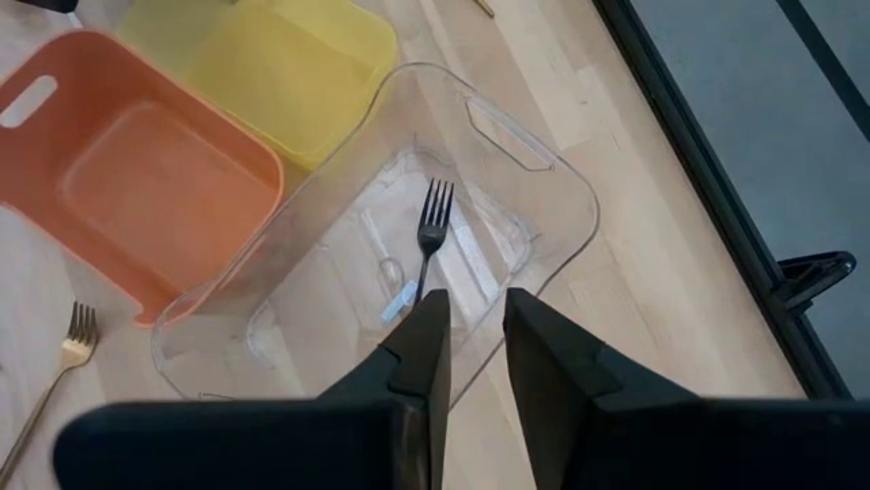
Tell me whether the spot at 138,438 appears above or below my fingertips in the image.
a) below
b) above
a) below
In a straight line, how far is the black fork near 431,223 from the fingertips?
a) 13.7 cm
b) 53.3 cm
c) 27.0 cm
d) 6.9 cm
c) 27.0 cm
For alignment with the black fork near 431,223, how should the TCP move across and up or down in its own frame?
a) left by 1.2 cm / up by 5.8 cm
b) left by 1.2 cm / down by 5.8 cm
b) left by 1.2 cm / down by 5.8 cm
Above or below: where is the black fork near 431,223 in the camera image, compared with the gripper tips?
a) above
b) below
a) above
